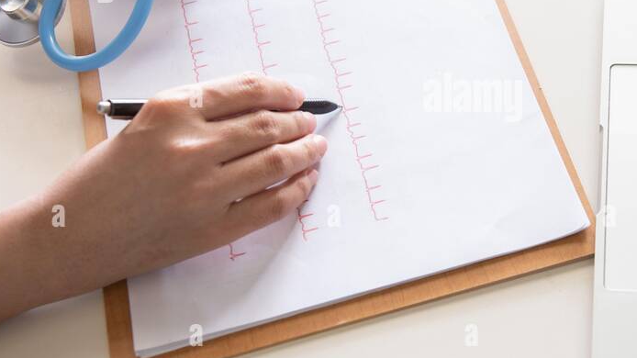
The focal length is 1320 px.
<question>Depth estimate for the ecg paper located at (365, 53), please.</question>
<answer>27.5 in</answer>
